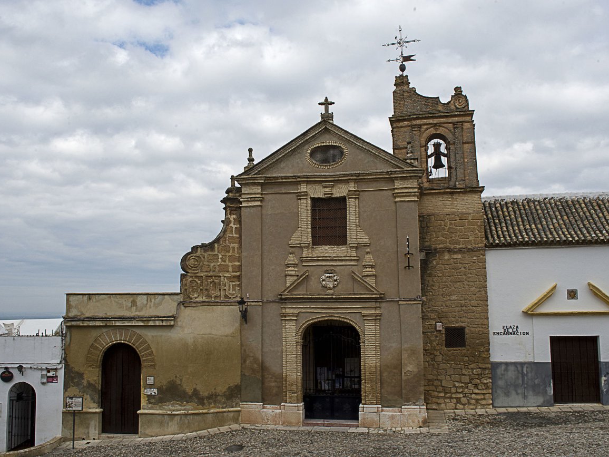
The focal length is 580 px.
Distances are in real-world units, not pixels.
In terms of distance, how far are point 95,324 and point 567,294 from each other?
14.1m

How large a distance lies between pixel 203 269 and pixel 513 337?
9.61 meters

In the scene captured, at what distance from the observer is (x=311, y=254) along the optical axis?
1647 cm

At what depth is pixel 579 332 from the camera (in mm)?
17413

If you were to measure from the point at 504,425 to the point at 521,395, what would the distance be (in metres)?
2.36

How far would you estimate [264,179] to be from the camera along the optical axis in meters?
16.9

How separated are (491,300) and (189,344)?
30.2ft

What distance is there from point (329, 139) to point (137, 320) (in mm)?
7637

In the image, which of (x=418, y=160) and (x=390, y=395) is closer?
(x=390, y=395)

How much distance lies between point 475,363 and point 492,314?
5.12 feet

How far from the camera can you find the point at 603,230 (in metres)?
17.9

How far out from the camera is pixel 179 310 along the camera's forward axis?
1659cm

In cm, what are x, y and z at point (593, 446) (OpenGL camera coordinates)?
(635, -478, -1270)

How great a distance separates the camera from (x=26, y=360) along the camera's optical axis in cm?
1692

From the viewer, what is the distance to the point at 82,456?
1463 centimetres

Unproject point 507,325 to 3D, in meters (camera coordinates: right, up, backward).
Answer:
(6.19, -2.96, -17.65)

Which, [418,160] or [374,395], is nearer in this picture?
[374,395]

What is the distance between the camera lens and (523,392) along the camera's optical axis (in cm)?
1736

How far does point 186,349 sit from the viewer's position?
16.5 m

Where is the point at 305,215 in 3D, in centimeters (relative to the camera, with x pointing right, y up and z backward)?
(4, 38, -1671)
